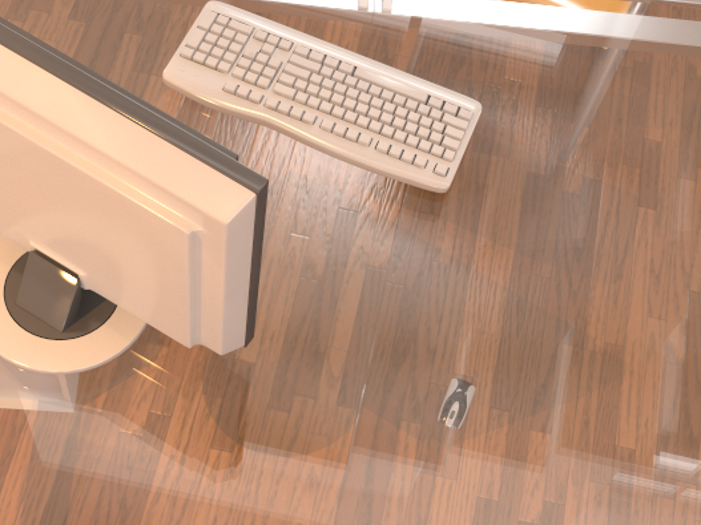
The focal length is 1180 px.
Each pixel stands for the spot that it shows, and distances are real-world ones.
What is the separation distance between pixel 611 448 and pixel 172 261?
2.17 ft

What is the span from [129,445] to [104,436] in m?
0.03

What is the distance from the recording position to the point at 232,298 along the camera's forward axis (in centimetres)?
142

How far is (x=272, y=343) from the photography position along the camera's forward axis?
1.62 m

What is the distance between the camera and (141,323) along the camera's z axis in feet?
5.25

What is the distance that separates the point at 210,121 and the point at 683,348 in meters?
0.78

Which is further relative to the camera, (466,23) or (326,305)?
(466,23)

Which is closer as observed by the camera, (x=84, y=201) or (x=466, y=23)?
(x=84, y=201)

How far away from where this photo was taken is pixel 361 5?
1.94m

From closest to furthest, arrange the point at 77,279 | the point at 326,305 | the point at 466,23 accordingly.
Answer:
the point at 77,279
the point at 326,305
the point at 466,23

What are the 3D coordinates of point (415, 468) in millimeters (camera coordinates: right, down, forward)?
(86, 273, 1551)

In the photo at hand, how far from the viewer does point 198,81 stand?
1.80 m

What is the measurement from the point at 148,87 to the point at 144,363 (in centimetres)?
46

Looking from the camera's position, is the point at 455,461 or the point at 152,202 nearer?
the point at 152,202

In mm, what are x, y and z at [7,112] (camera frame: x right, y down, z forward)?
(-382, -167, 1337)

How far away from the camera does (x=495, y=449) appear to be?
5.17ft

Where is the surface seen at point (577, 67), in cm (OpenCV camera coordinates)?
(37, -32, 193)

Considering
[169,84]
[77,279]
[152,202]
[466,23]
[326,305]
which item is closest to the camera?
[152,202]

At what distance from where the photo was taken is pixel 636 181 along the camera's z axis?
6.01 ft

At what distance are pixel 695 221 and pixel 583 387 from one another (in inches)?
14.0

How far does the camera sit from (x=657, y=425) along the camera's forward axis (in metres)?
1.62

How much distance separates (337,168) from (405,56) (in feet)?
0.82

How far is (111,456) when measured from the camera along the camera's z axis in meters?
1.51
